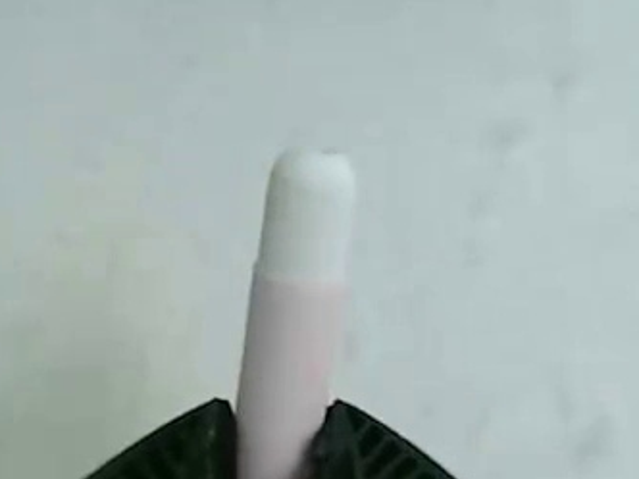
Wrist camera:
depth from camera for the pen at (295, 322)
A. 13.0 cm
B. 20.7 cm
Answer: A. 13.0 cm
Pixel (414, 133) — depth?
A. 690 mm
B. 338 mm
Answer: B. 338 mm
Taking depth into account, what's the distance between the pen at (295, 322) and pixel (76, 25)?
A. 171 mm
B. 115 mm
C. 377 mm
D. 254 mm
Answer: D. 254 mm
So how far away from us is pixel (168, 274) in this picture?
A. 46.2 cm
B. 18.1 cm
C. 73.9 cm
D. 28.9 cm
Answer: D. 28.9 cm
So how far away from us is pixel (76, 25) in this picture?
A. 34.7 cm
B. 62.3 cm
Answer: A. 34.7 cm
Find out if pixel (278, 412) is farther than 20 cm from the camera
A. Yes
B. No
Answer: B. No
